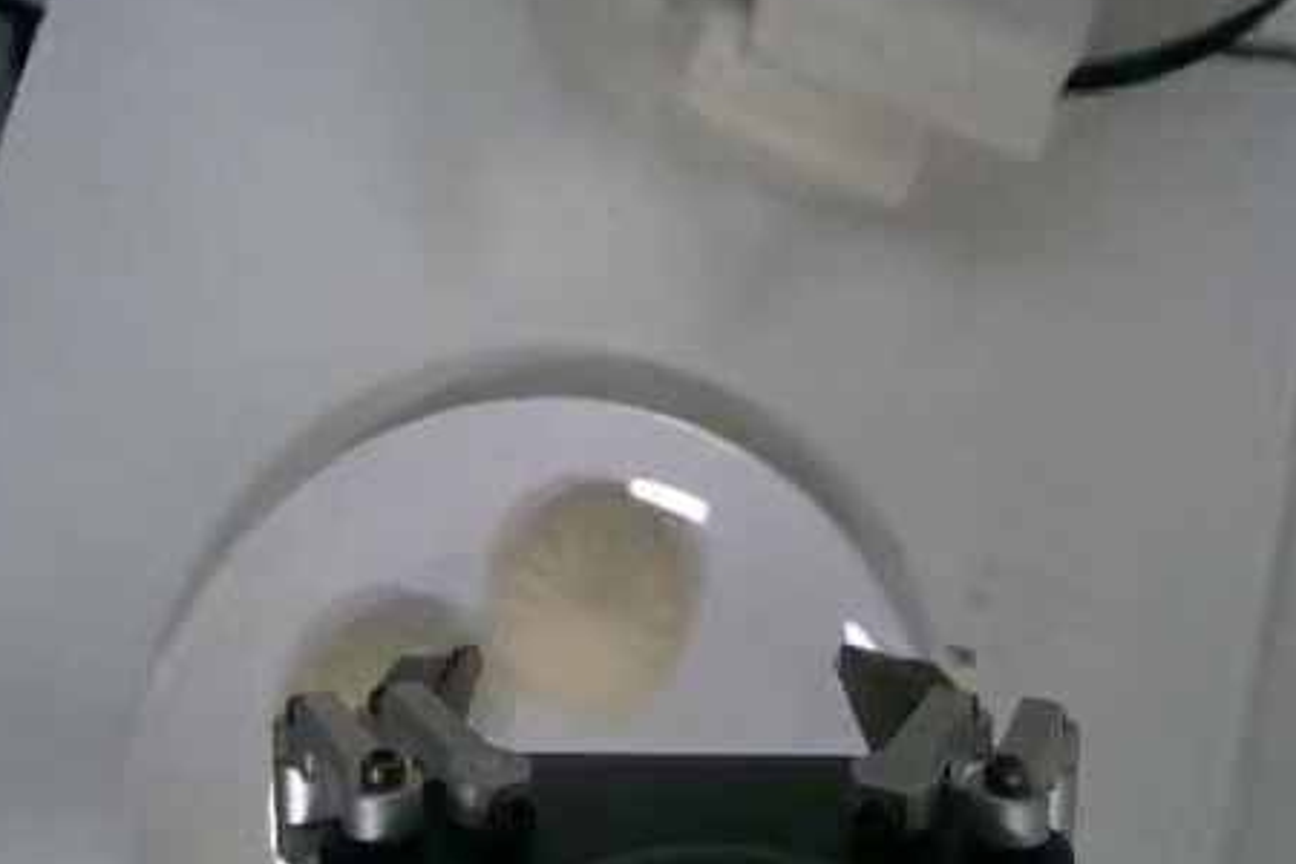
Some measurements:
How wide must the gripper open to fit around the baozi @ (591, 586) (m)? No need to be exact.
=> I'd estimate 0.09 m.
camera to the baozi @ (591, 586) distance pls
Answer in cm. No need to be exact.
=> Around 39 cm.
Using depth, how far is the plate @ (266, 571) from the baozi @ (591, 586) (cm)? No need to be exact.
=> About 13 cm.
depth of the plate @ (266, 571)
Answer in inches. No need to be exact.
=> The camera is 14 in from the plate @ (266, 571).
